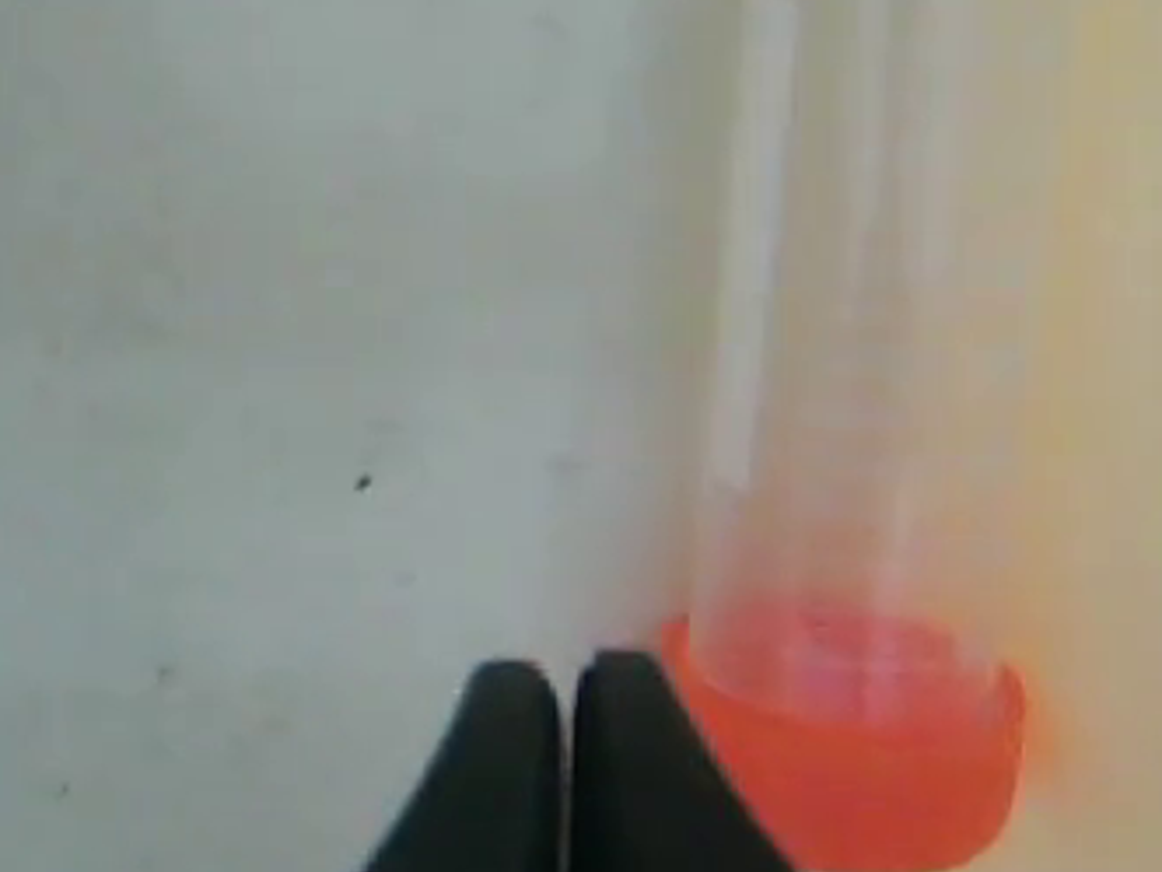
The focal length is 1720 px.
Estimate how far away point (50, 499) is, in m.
0.15
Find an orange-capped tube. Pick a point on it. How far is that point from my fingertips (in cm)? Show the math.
Where the fingertips would meet: pixel (564, 783), depth ≈ 12.0 cm
Orange-capped tube: pixel (845, 677), depth ≈ 15.8 cm
Ahead = object depth - fingertip depth = 15.8 - 12.0 = 3.8 cm
Right of the fingertips ≈ 2.5 cm
Down from the fingertips ≈ 0.0 cm
Distance = sqrt(ahead^2 + right^2 + down^2) = sqrt(3.8^2 + 2.5^2 + 0.0^2) = 4.5 cm
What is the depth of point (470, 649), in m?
0.16
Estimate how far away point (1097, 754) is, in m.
0.15
